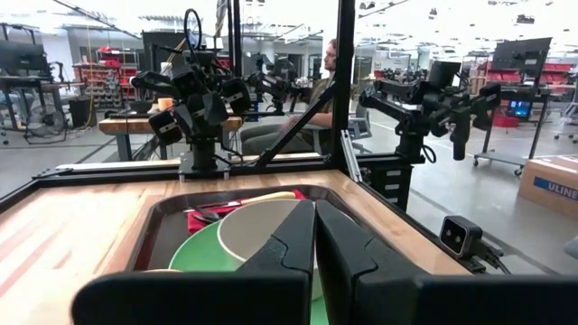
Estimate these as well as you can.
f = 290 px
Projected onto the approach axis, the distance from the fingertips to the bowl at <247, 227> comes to 264mm.
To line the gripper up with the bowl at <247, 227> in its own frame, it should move 72mm left and 169mm down.
